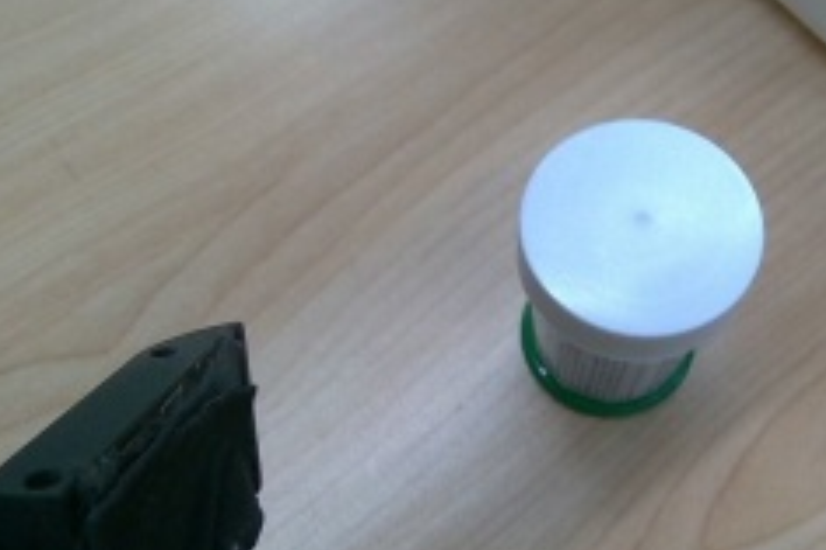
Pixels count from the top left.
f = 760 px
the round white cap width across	1.5 inches.
